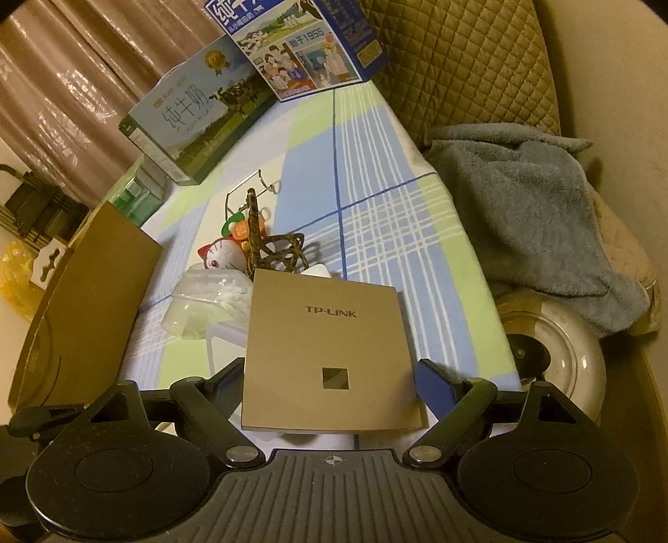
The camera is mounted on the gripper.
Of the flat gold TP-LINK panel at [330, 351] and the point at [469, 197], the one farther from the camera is the point at [469, 197].
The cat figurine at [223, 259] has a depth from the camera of 10.3 inches.
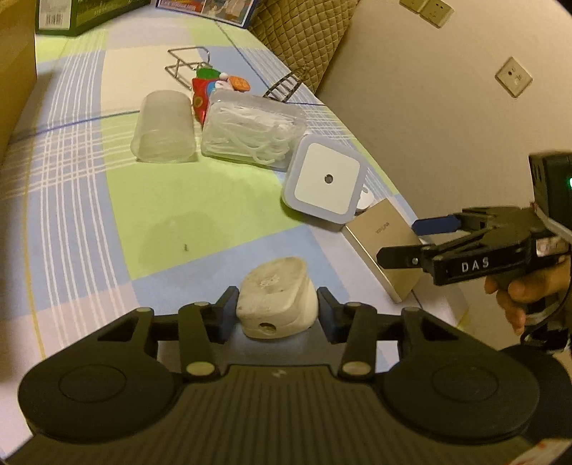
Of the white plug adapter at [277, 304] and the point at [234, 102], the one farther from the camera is the point at [234, 102].
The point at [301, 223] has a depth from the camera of 9.0 inches.
